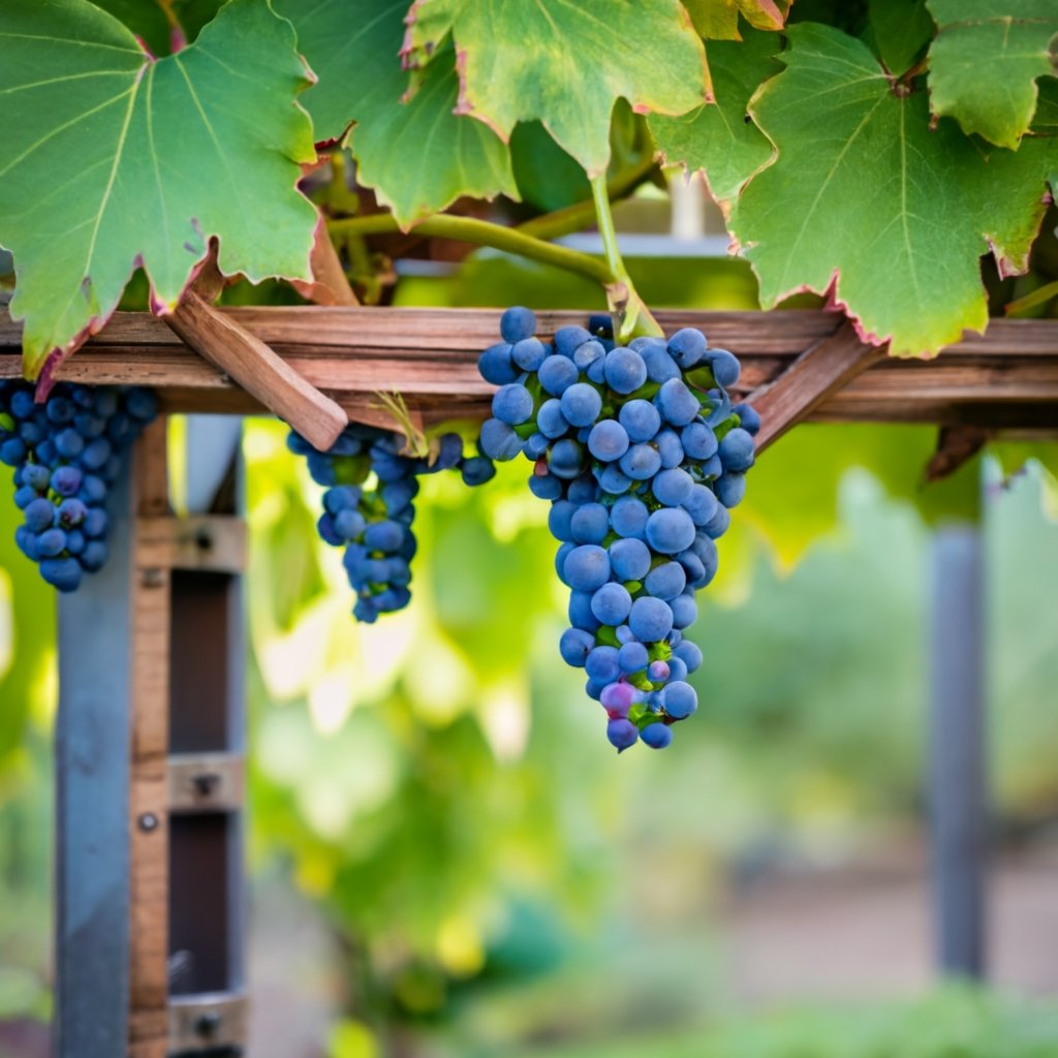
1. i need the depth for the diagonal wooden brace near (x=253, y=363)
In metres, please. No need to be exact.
approximately 0.73 metres
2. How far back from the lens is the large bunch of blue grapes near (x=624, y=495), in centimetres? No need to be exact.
approximately 70 centimetres
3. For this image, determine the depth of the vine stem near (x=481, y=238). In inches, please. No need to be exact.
approximately 31 inches
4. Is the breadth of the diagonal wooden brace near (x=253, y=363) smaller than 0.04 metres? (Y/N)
Y
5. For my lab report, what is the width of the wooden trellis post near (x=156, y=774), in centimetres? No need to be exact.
approximately 9 centimetres
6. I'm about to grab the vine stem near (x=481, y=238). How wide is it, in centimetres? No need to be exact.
approximately 1 centimetre
